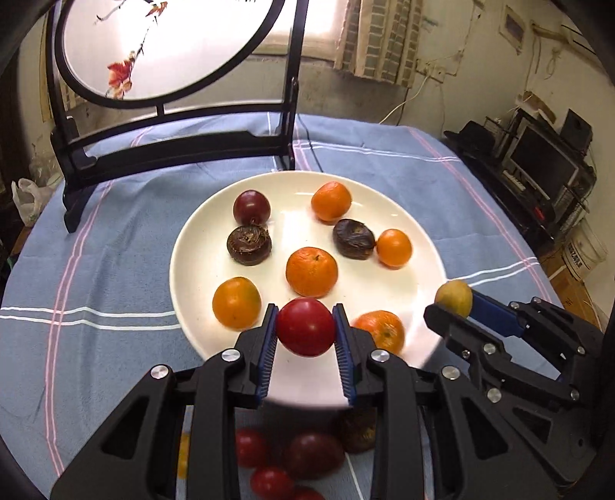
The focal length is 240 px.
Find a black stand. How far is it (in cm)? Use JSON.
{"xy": [212, 143], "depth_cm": 28.1}
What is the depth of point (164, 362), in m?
0.153
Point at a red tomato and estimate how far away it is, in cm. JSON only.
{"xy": [304, 323], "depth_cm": 10.3}
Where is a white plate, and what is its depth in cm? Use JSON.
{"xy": [201, 262], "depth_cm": 20.4}
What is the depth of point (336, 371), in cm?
16.5
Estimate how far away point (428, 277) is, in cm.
21.6
